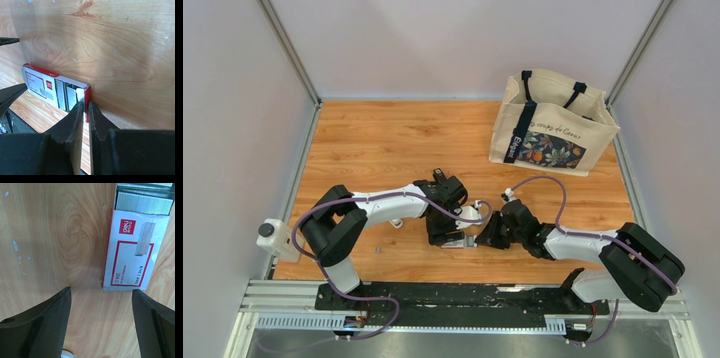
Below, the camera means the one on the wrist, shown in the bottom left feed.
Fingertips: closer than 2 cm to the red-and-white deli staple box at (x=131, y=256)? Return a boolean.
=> false
